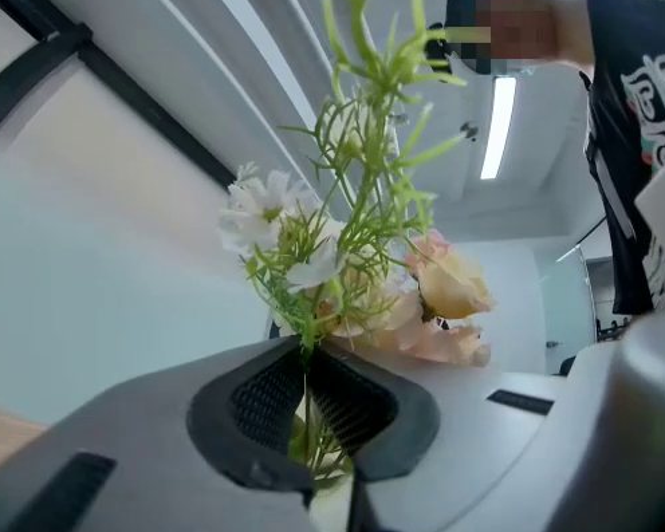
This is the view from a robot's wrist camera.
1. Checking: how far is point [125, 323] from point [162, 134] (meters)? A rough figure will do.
0.83 meters
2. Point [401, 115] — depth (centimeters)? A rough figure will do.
74 centimeters
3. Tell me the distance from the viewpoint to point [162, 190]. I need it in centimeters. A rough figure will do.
66 centimeters
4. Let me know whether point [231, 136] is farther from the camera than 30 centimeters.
yes
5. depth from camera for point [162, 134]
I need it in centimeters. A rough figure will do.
60 centimeters
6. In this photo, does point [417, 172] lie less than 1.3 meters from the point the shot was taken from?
no
